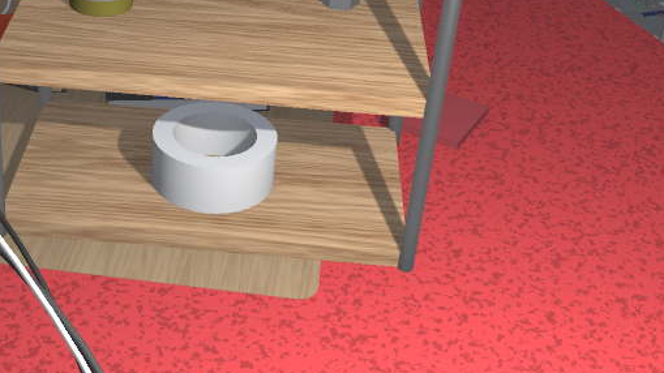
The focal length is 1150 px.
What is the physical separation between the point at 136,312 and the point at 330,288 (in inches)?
6.49

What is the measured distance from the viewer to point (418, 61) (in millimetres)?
968

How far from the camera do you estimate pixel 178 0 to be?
1.02 m

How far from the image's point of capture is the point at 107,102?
1182 millimetres

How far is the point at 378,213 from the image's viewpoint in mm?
1043

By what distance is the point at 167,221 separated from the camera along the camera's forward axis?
3.279 feet

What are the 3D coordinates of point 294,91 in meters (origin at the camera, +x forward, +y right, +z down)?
(0.909, -0.030, -0.075)

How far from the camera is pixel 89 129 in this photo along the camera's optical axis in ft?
3.63

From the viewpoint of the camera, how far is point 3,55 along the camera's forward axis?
906 millimetres

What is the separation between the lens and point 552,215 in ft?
3.61

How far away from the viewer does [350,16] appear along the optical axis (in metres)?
1.03

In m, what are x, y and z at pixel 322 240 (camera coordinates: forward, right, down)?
(1.001, -0.008, 0.047)

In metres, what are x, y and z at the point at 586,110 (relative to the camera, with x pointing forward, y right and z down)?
(1.275, 0.277, -0.083)
